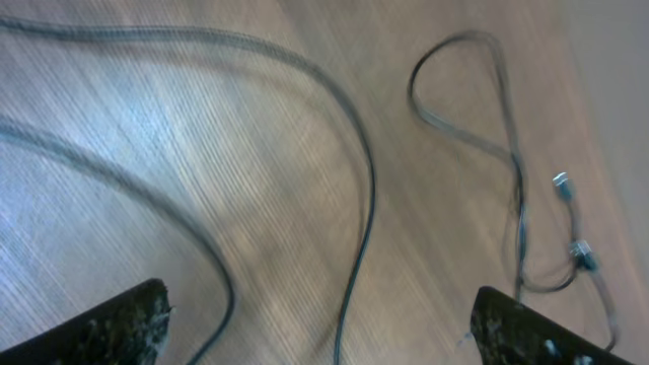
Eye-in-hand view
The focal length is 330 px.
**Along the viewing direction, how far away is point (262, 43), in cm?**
21.0 cm

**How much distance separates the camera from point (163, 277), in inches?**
7.2 in

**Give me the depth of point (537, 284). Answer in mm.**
313 mm

